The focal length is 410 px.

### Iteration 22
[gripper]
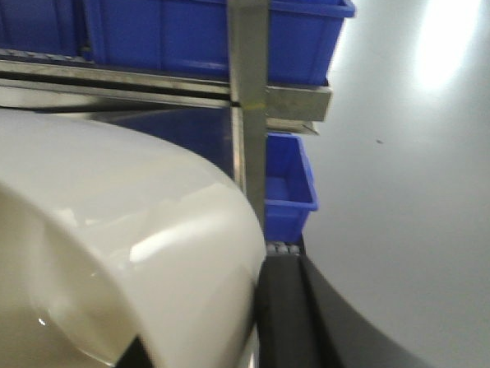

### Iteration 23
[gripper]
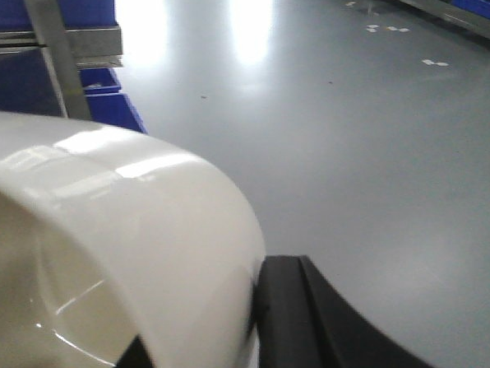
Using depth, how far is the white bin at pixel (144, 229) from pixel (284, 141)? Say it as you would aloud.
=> one thousand five hundred sixty millimetres
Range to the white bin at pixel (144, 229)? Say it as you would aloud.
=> eighty-five millimetres
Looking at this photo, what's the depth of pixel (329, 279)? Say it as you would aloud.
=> one thousand four hundred seventy-seven millimetres
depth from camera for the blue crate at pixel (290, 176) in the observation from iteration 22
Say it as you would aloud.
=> one thousand two hundred sixty-nine millimetres
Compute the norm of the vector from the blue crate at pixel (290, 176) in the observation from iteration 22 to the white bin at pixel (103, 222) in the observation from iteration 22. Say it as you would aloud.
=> one thousand two hundred six millimetres
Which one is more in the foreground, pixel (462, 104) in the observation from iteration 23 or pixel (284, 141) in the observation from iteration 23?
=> pixel (284, 141) in the observation from iteration 23
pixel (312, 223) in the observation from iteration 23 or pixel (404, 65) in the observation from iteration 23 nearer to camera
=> pixel (312, 223) in the observation from iteration 23
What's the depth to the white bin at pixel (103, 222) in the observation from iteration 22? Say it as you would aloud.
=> seventy-five millimetres
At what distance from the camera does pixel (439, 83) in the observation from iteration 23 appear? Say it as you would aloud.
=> two thousand two hundred sixty-eight millimetres
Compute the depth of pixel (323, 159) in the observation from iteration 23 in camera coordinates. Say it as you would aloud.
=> one thousand five hundred ninety-nine millimetres
